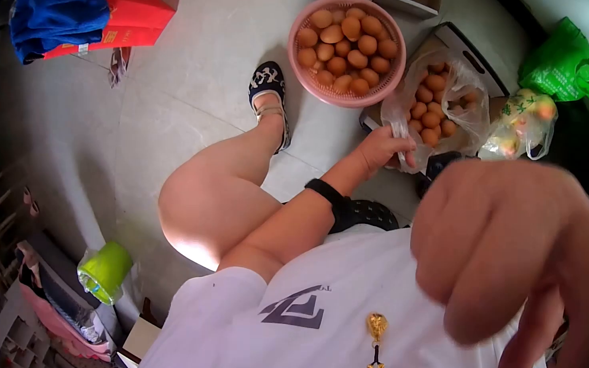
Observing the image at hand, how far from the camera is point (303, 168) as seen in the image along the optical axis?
2.369ft

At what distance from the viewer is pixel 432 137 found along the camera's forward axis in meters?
0.559

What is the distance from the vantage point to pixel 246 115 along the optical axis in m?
0.674

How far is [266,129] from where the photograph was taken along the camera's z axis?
50.9 cm

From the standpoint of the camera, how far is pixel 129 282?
1651 mm

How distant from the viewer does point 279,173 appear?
740 millimetres

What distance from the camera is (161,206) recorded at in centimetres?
26.1

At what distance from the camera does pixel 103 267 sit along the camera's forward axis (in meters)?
0.852

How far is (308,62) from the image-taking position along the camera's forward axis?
0.503 meters

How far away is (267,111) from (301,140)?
0.143 metres

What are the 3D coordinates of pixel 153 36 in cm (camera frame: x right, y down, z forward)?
(-43.0, -45.0, 55.1)

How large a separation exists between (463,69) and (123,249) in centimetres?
144.5

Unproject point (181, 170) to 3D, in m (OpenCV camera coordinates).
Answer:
(-0.146, -0.019, 0.294)

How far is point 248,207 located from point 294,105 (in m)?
0.433

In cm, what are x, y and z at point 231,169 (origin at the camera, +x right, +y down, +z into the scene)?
(-8.9, -2.1, 33.9)
